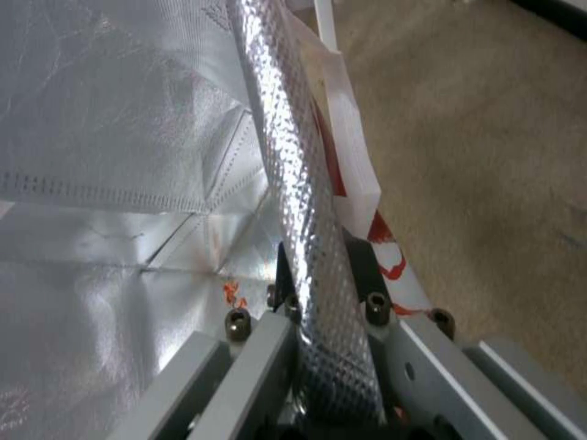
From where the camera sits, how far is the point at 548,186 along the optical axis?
63.3 centimetres

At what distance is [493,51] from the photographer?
86.9 centimetres

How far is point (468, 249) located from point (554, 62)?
507 millimetres

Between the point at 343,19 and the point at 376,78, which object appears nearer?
the point at 376,78

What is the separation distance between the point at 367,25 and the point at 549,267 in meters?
0.916

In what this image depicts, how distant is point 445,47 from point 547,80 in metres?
0.294

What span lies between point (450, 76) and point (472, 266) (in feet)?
1.643

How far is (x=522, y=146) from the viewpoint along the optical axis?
0.697 meters

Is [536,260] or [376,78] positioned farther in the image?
[376,78]

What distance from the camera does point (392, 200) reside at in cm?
74.3

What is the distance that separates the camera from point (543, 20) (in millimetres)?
852

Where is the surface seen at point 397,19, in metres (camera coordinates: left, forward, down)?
(-0.390, 1.114, -0.584)

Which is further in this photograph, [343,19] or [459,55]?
[343,19]

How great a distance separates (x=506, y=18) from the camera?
91.1 cm

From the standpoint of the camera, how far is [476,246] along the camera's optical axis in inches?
24.54

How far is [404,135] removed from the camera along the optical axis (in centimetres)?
84.2

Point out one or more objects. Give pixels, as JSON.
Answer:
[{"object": "foil wall", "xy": [306, 201]}]

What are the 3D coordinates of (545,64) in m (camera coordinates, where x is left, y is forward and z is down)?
(-0.671, 0.783, -0.322)
